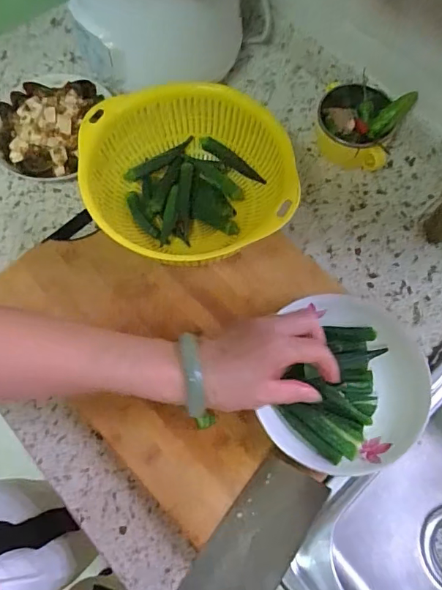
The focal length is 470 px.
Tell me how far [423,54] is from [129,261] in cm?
41.0

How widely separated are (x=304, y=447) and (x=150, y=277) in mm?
247

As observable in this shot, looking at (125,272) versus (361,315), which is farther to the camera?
(125,272)

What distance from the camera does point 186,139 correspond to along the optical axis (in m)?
0.558

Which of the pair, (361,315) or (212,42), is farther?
(212,42)

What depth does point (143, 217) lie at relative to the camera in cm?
53.2

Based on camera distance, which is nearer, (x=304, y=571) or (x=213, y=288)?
(x=304, y=571)

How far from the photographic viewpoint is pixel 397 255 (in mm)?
559

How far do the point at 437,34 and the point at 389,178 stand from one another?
0.531 ft

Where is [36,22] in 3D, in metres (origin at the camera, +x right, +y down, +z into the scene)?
(-0.281, -0.416, 0.717)

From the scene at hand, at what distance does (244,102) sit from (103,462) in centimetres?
40.5

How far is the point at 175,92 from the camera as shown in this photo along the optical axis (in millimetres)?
520

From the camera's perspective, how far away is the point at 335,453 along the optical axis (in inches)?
16.90

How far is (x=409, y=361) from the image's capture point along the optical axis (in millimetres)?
461

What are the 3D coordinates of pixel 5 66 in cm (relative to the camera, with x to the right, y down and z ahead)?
(-31.3, -33.2, 68.2)

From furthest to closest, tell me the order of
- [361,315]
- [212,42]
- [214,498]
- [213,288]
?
1. [212,42]
2. [213,288]
3. [361,315]
4. [214,498]

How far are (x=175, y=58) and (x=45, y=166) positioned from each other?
22.1cm

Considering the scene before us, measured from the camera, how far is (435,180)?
59.5cm

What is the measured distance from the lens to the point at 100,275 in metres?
0.534

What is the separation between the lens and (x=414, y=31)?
1.723ft

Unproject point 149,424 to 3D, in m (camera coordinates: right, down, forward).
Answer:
(-0.071, 0.129, 0.468)

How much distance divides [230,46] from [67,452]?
1.738 ft

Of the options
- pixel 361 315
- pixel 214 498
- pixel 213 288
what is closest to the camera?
pixel 214 498
